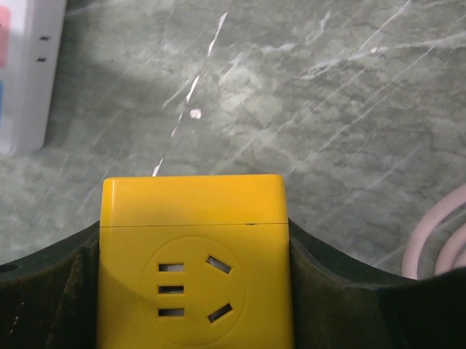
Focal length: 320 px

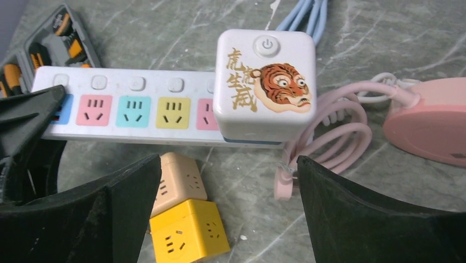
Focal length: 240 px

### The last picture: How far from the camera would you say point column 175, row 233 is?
about 243 mm

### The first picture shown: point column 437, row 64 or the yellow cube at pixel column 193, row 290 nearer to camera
the yellow cube at pixel column 193, row 290

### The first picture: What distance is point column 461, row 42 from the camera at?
about 165 mm

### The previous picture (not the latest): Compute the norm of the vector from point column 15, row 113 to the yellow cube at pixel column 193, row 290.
about 170 mm

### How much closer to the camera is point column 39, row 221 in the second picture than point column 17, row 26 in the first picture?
111 mm

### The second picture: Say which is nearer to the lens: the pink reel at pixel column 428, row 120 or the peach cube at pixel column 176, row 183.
the pink reel

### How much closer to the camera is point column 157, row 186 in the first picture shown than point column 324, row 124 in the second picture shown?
165 mm

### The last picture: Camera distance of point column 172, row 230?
about 245 mm

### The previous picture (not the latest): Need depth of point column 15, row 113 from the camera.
about 186 mm

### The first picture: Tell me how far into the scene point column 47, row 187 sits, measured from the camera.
about 227 mm

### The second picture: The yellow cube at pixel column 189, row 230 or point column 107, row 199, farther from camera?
the yellow cube at pixel column 189, row 230

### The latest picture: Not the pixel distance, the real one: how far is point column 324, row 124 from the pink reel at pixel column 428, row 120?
about 101 mm

